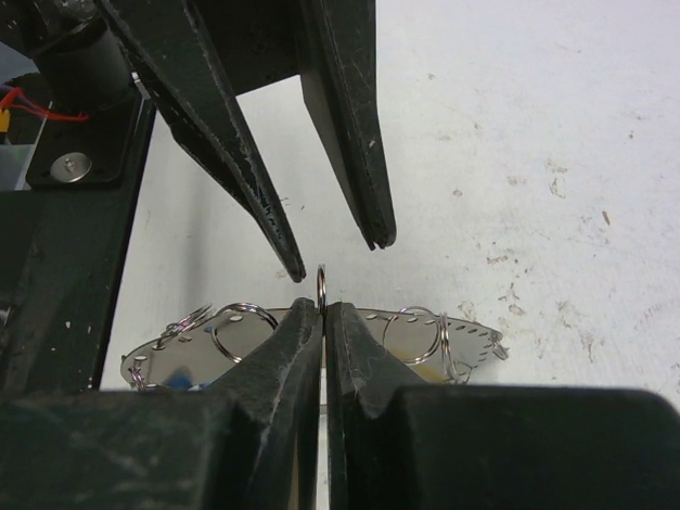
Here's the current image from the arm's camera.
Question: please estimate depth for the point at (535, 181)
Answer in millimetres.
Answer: about 366 mm

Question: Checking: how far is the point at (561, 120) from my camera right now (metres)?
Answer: about 0.404 m

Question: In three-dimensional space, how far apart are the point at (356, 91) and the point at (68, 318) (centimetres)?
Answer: about 25.6 cm

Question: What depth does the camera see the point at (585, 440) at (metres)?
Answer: about 0.032 m

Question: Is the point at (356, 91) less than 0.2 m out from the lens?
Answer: yes

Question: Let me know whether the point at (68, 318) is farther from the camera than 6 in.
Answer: yes

